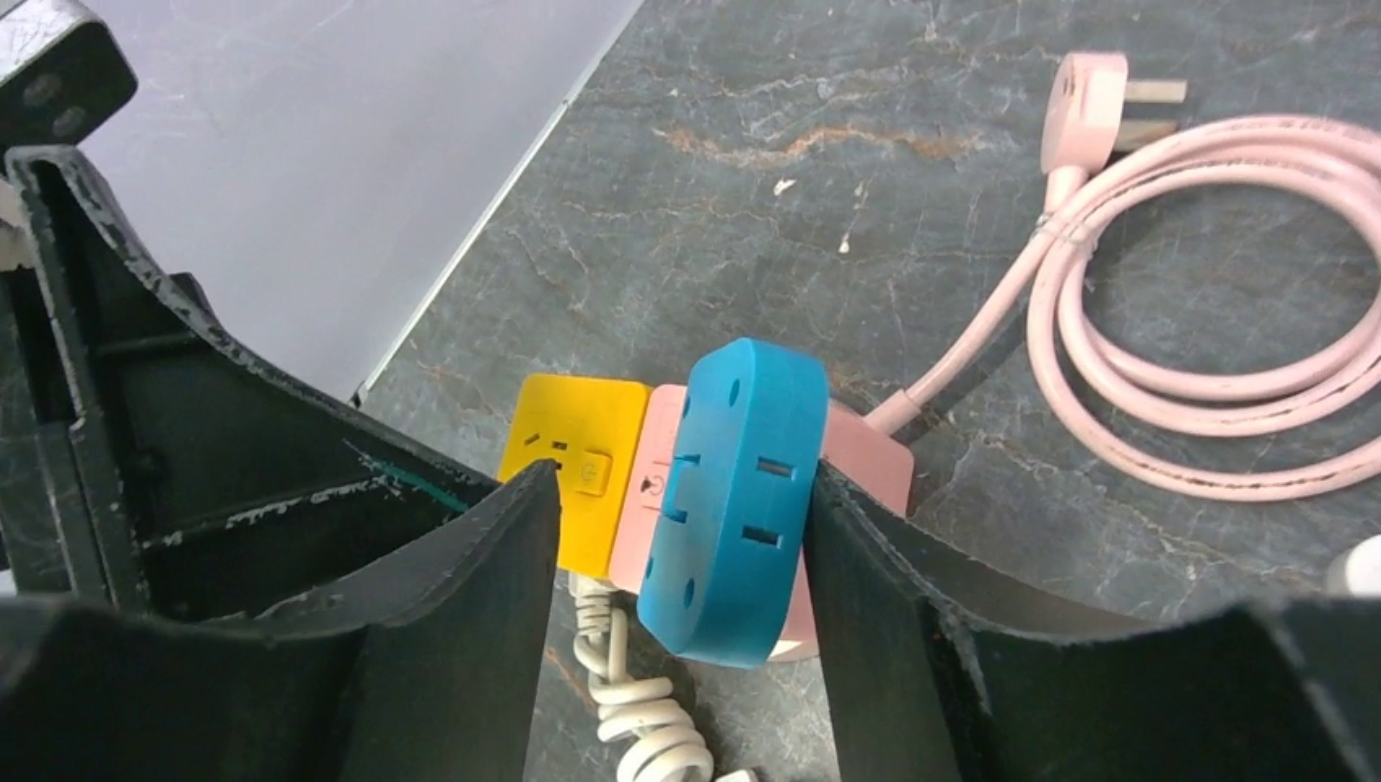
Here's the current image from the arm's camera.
Need to know how long the blue plug at [745, 456] is before moving on. [cm] Answer: Roughly 6.0cm.
What's the straight distance from the blue plug at [745, 456] over to the yellow cube plug at [577, 414]? [cm] Answer: Roughly 10.2cm.
Estimate the distance between the camera and the blue plug at [745, 456]. [cm] Answer: Roughly 12.8cm.
